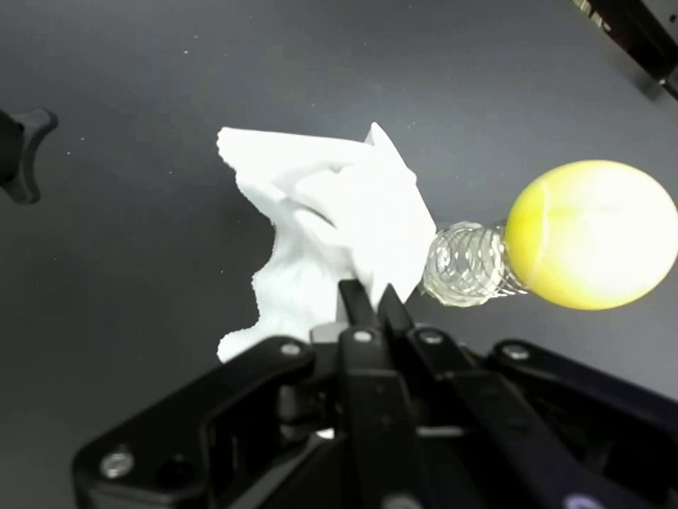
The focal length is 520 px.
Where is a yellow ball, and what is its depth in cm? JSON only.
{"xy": [593, 220], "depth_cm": 22.9}
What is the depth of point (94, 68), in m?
0.365
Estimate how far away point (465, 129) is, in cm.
39.8
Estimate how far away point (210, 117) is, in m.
0.376
